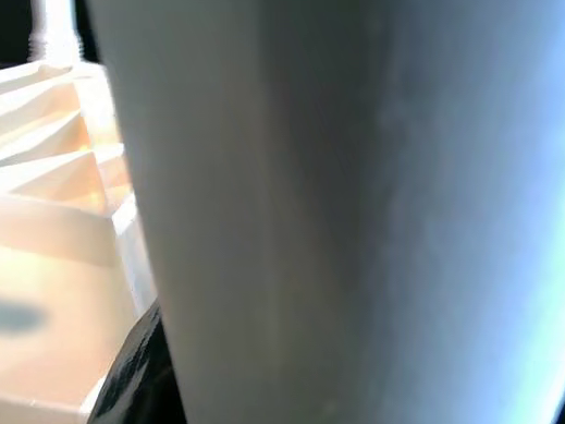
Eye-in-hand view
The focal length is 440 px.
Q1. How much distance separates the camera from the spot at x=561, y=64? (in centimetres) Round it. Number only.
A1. 4

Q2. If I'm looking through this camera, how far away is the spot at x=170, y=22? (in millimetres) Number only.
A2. 47

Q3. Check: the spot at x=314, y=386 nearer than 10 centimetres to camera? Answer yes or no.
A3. yes

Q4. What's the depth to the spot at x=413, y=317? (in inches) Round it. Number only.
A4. 2

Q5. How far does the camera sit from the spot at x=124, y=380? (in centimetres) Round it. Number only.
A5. 7

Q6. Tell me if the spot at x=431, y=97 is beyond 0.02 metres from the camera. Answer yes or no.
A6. yes

